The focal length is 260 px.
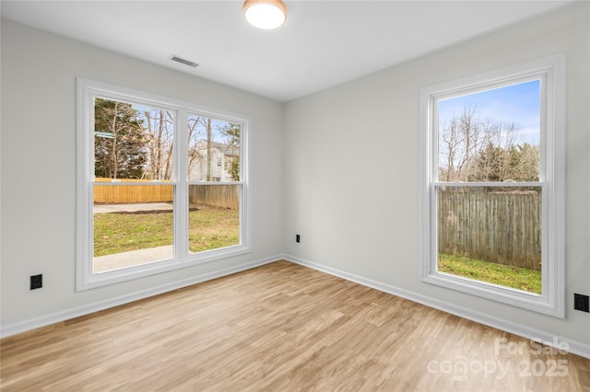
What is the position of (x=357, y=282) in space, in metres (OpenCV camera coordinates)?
(0.81, 1.14, 3.39)

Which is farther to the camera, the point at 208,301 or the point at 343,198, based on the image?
the point at 343,198

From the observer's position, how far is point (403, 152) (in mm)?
2979

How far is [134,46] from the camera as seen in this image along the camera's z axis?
8.64 feet

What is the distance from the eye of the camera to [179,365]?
1839 millimetres

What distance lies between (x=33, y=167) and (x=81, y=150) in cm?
38

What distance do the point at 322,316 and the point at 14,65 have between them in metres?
3.51

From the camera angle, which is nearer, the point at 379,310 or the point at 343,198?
the point at 379,310

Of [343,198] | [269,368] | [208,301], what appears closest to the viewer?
[269,368]

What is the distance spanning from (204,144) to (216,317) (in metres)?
2.22

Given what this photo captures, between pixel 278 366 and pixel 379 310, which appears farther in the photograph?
pixel 379 310

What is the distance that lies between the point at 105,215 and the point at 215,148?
1.57 meters

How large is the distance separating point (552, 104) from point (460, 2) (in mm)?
1115

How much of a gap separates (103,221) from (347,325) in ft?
8.86

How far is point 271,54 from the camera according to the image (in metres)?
2.82

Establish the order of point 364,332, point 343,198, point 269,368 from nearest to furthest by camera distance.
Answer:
point 269,368, point 364,332, point 343,198

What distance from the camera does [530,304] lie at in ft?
7.20

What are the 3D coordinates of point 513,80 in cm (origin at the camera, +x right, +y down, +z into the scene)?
(198, -104, 235)

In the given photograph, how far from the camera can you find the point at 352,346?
2.07 meters

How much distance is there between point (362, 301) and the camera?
2.87 metres

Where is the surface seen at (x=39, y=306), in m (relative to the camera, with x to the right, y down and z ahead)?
(-2.29, 0.99, 2.32)

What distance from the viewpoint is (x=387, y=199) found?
10.3 ft

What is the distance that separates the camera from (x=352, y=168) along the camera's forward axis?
349cm
